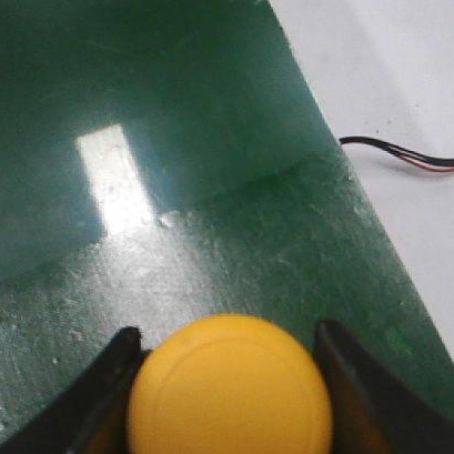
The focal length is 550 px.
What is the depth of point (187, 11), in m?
0.207
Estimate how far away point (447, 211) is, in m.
0.266
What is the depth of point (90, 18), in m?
0.203
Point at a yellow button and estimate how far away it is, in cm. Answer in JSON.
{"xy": [230, 419], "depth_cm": 9.5}
